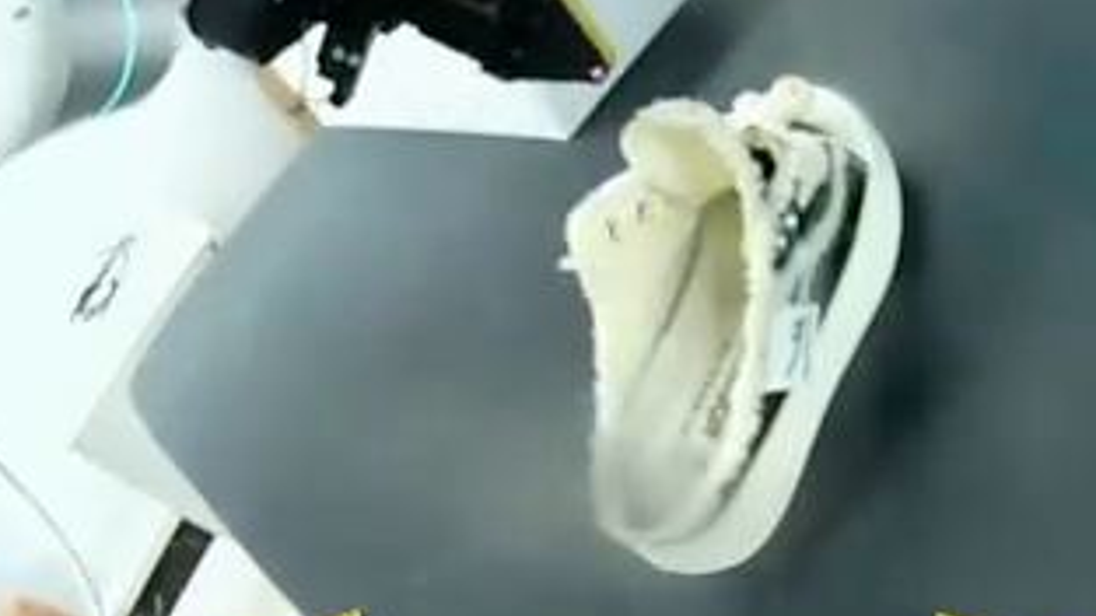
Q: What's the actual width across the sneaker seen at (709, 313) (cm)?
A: 12.4 cm
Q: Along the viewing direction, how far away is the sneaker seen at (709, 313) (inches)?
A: 13.0 in
